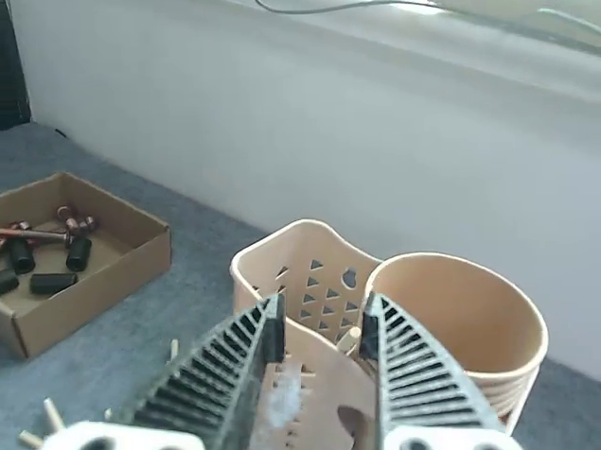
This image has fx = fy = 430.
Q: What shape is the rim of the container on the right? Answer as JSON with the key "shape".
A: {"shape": "round"}
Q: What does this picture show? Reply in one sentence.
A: A gripper with dark ribbed fingers is in front of pale plastic containers, with an open cardboard box of small parts off to the left.
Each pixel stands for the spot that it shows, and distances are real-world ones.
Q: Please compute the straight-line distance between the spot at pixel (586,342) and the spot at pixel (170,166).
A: That's roughly 50.3 centimeters.
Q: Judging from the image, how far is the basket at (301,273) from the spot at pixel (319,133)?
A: Roughly 19.4 centimeters in a straight line.
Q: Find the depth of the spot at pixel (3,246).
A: Around 40.8 centimeters.
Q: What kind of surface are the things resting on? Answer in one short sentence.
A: They are on a grey-blue surface next to a plain light wall.
